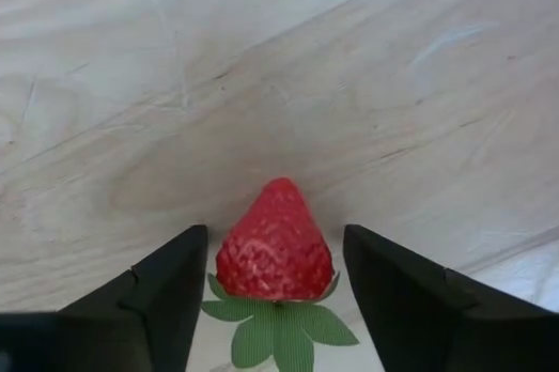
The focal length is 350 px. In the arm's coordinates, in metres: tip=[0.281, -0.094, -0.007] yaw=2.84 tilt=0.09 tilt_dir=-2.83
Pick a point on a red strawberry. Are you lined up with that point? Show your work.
Red strawberry: at (273, 260)
Going straight down, the gripper lands at: (278, 243)
Offset right in the image ≈ -0.004 m
Offset up in the image ≈ 0.004 m
Image right, in the arm's axes = (cos(yaw), sin(yaw)) = (cos(2.84), sin(2.84)) = (-0.955, 0.297)
Image up, in the arm's axes = (-sin(yaw), cos(yaw)) = (-0.297, -0.955)
Move = offset right × image right + offset up × image up = -0.004 × (-0.955, 0.297) + 0.004 × (-0.297, -0.955) = (0.003, -0.005) m
New position = tip + move = (0.281, -0.094) + (0.003, -0.005) = (0.284, -0.099) m
Distance to move = √(0.003² + (-0.005)²) = 0.006 m
Lined up (within 0.02 m)? 0.006 < 0.02, so yes
